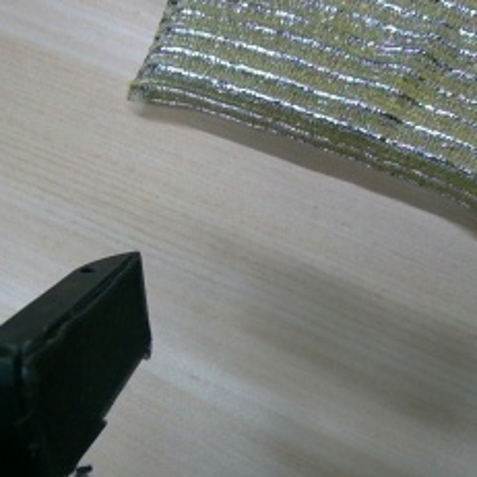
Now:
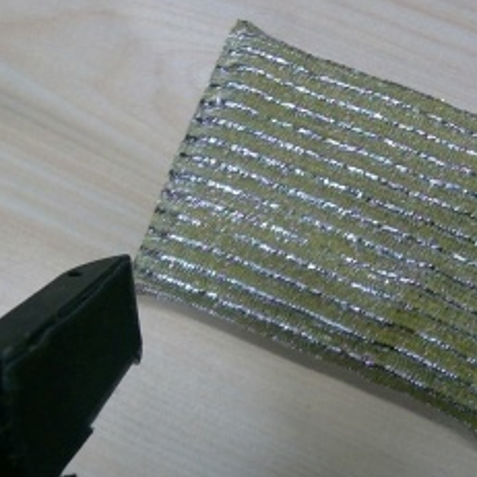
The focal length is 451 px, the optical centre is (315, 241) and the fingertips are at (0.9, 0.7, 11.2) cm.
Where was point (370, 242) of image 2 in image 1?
[375, 20]
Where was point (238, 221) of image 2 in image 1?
[242, 10]
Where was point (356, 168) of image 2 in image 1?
out of view
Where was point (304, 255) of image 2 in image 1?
[309, 35]
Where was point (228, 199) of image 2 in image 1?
out of view
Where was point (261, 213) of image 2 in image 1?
[265, 1]
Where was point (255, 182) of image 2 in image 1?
out of view
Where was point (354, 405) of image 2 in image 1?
[362, 205]
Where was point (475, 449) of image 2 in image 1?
out of view
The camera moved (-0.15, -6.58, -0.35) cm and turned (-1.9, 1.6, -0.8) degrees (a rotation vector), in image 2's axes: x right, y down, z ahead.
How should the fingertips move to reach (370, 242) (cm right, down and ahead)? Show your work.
Match in image 1: (375, 20)
Lens distortion: small
Corrected for the turn = (375, 20) rotated by (1.9, -1.6, 0.8) degrees = (366, 3)
Disparity in y = 3 - 242 = -239 px
Pixels from centre = 3 - 241 = -238 px
Depth = (focal length × move down - pixels from centre × move ahead) / disparity = (451 × (-6.58) - (-238) × (-0.35)) / (-239) = (-2967.58 - 83.3) / (-239) = -3050.88 / (-239) = 12.8 cm
Right of the camera = (x - centre x) × depth / focal length = (370 - 315) × 12.8 / 451 = 1.6 cm
Down from the camera = (y - centre y) × depth / focal length = (242 - 241) × 12.8 / 451 = 0.0 cm
Offset = (right, down, depth) - fingertips = (1.6, 0.0, 12.8) - (0.9, 0.7, 11.2) = (0.7, -0.7, 1.6) cm
Would the fingertips close on that exact spot? no
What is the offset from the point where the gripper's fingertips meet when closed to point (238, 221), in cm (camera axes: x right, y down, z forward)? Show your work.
Match in image 1: (242, 10)
Lens distortion: small
Corrected for the turn = (242, 10) rotated by (1.9, -1.6, 0.8) degrees = (231, -12)
Disparity in y = -12 - 221 = -233 px
Pixels from centre = -12 - 241 = -253 px
Depth = (focal length × move down - pixels from centre × move ahead) / disparity = (451 × (-6.58) - (-253) × (-0.35)) / (-233) = (-2967.58 - 88.55) / (-233) = -3056.13 / (-233) = 13.1 cm
Right of the camera = (x - centre x) × depth / focal length = (238 - 315) × 13.1 / 451 = -2.2 cm
Down from the camera = (y - centre y) × depth / focal length = (221 - 241) × 13.1 / 451 = -0.6 cm
Offset = (right, down, depth) - fingertips = (-2.2, -0.6, 13.1) - (0.9, 0.7, 11.2) = (-3.1, -1.3, 1.9) cm
Would the fingertips close on that exact spot? no
